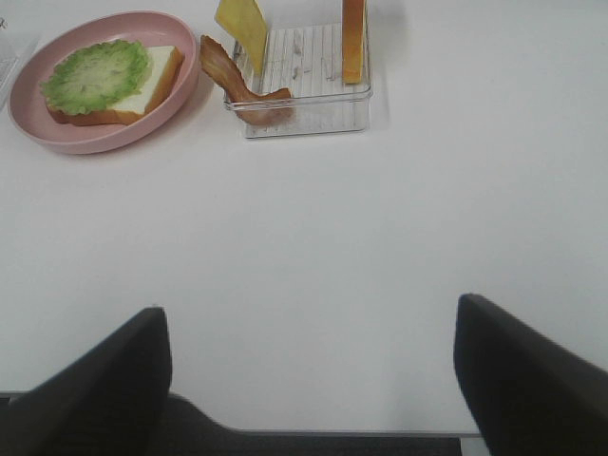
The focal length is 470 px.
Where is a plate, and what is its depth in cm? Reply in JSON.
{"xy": [155, 28], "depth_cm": 56.1}
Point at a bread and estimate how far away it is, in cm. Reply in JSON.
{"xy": [131, 108], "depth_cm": 47.1}
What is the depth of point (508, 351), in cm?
9.2
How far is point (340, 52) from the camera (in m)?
0.516
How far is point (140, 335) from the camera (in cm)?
10.1
